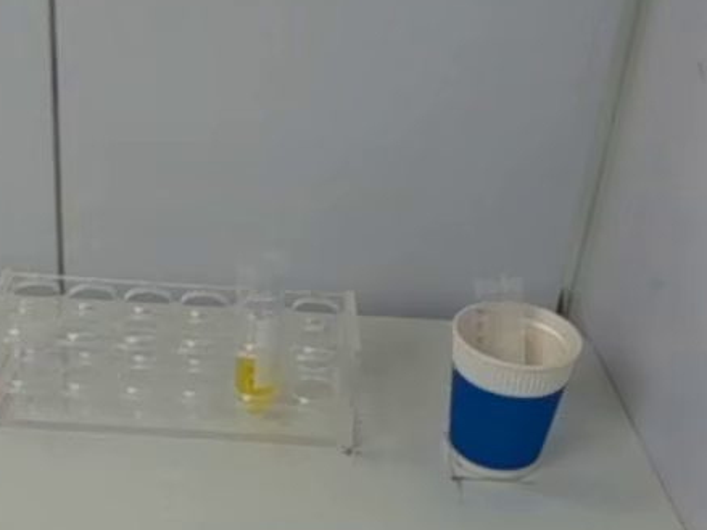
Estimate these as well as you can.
From the viewpoint of this photo, the spot at pixel (169, 57) is 73.6 cm away.
From the viewpoint of this photo, the spot at pixel (350, 269) is 82.8 cm away.
In camera coordinates, the spot at pixel (314, 62) has a depth of 74.6 cm.
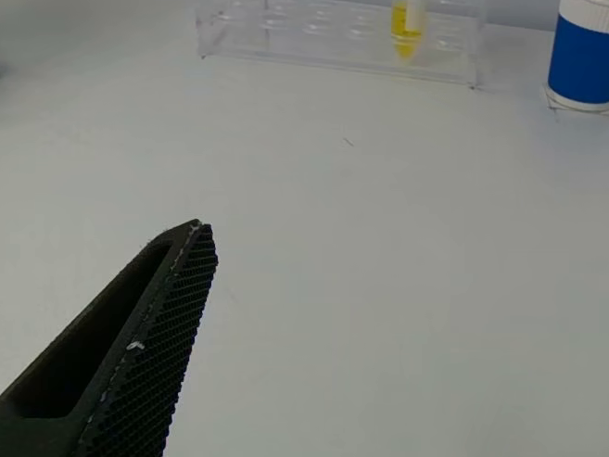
From the viewpoint of this photo, the spot at pixel (388, 290) is 30.6 cm away.
From the viewpoint of this photo, the spot at pixel (428, 54) is 54.6 cm away.
In camera coordinates, the spot at pixel (48, 43) has a depth of 54.3 cm.
